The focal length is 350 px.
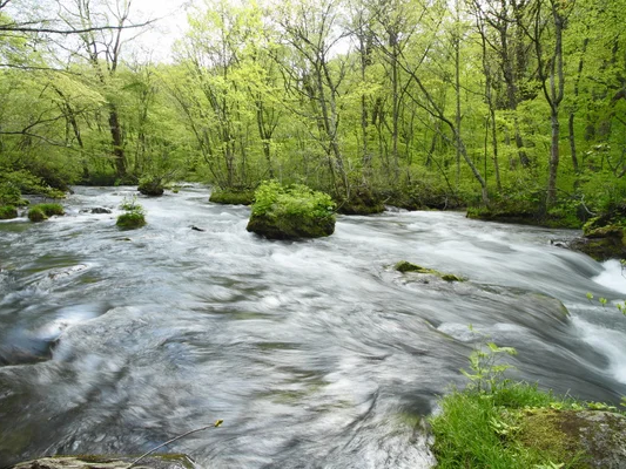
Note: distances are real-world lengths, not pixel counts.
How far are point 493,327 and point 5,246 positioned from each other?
9.21 meters

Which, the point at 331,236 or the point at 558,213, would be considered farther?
the point at 558,213

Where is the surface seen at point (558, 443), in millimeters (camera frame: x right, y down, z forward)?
(1222, 1047, 1816)

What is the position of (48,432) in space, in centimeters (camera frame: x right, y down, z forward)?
(-175, 131, 226)

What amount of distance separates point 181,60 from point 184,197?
650 cm

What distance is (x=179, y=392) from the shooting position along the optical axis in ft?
9.24

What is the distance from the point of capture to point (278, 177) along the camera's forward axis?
17.6 meters

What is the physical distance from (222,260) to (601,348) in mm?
6056

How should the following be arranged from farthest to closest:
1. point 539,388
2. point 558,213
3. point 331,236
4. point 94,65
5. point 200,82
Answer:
point 94,65 > point 200,82 > point 558,213 > point 331,236 > point 539,388

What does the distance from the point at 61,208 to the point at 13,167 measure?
485 centimetres

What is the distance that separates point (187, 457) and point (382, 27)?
16.7m

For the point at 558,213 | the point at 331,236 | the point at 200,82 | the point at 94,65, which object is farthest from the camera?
the point at 94,65

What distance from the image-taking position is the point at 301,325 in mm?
4349

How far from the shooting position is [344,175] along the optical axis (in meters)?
13.0

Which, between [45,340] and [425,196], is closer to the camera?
[45,340]

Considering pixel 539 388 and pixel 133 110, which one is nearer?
pixel 539 388

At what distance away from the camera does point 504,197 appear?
13.5m

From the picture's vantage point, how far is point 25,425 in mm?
2284

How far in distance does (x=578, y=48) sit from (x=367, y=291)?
42.6 feet

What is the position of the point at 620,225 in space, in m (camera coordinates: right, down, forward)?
(7.08, -0.20, 8.44)

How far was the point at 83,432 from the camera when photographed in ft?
7.58

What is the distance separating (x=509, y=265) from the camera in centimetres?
784

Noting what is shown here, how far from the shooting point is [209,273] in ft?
20.5
